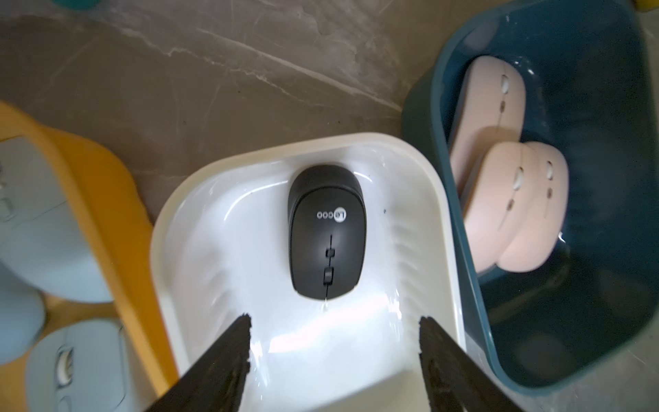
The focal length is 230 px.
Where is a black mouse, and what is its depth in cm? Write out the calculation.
Pixel: (326, 199)
Opposite edges: (325, 164), (329, 298)
Size in pixels = √((329 - 325)² + (298 - 164)²) = 134 px
Actual size ≈ 9.6 cm
Depth = focal length × actual size / size in pixels = 230 × 9.6 / 134 = 16.5 cm
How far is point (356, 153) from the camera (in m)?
0.155
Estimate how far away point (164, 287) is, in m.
0.113
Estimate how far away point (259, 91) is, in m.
0.173
